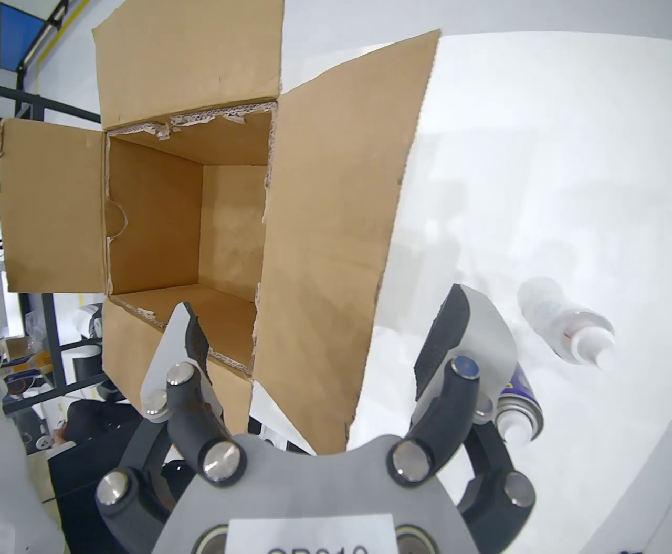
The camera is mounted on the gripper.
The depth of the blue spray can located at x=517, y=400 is 19.9 cm.
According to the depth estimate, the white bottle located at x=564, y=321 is 17.9 cm from the camera.
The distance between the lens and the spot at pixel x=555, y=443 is 24.3 cm.
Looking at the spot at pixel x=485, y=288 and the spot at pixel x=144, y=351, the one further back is the spot at pixel x=144, y=351.
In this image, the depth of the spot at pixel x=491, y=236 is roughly 26.0 cm.
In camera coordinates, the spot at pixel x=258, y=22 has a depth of 17.6 cm.
